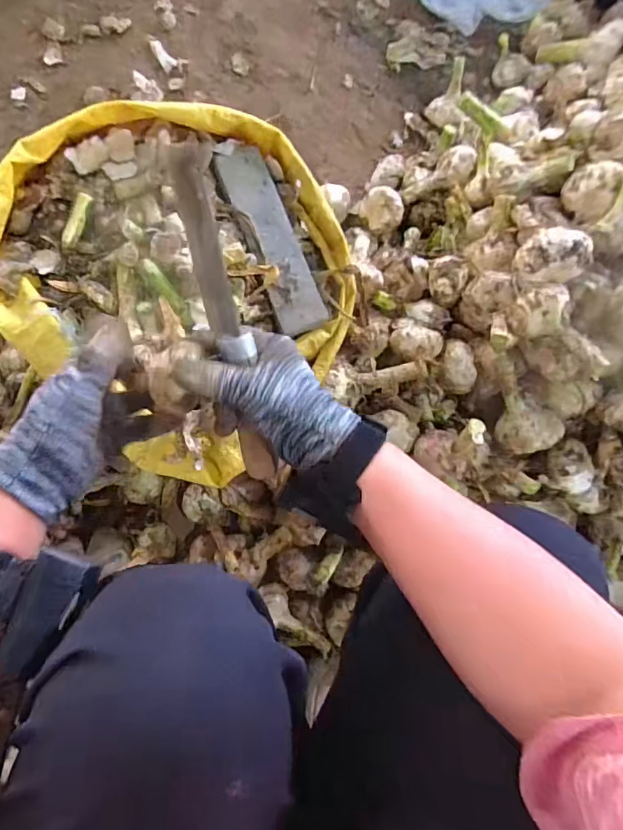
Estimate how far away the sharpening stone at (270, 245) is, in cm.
49.0
